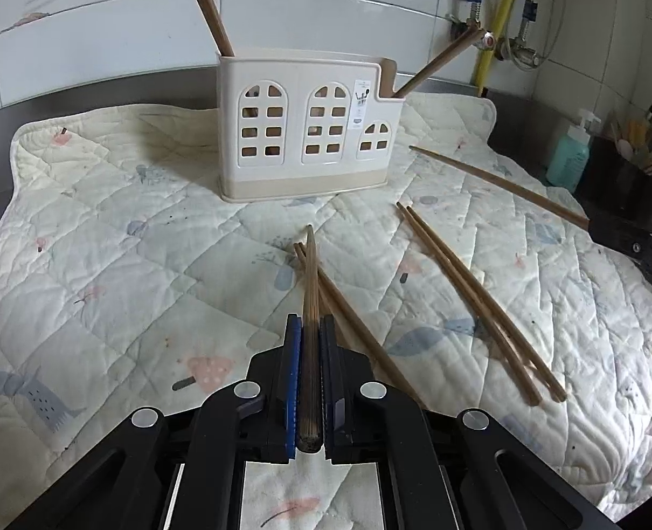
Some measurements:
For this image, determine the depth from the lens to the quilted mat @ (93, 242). Around 24.4 centimetres.
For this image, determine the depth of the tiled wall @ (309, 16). Around 35.4 centimetres.
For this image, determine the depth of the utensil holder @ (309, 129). Around 29.3 centimetres.
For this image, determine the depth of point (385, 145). Around 34.8 centimetres.
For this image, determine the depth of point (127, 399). Around 15.6 centimetres.
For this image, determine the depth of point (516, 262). Around 29.7 centimetres.
